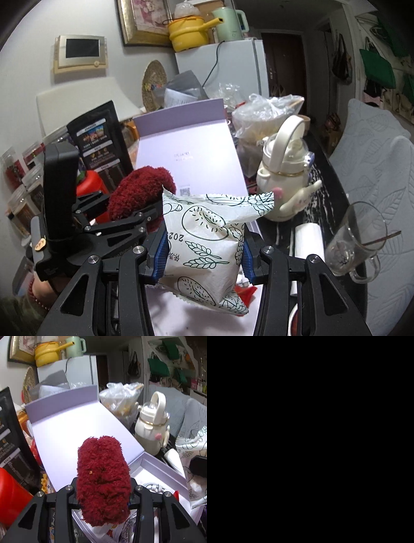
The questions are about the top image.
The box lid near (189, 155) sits 33.0 centimetres from the camera.
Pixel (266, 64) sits 65.0 centimetres from the camera.
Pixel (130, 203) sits 16.2 centimetres from the camera.
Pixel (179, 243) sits 8.0 centimetres from the camera.
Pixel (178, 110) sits 34.6 centimetres from the camera.
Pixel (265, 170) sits 24.7 centimetres from the camera.
